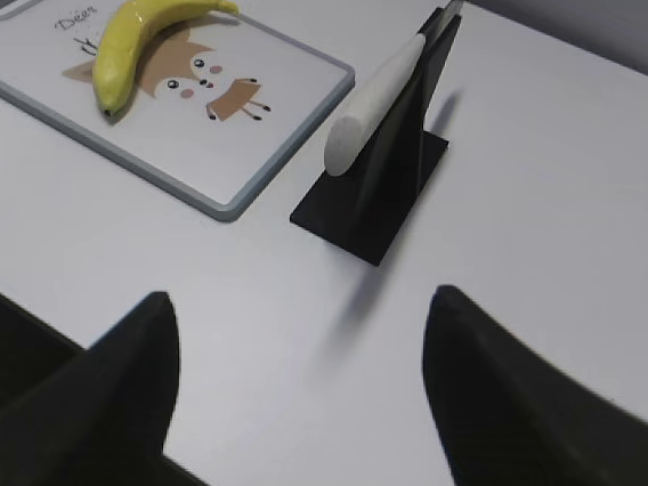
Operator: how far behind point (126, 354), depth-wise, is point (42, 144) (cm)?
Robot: 34.6 cm
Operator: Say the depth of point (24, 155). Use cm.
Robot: 42.8 cm
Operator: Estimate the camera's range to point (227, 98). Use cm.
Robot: 48.7 cm
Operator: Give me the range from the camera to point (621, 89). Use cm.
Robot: 58.6 cm
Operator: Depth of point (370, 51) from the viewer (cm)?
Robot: 56.2 cm
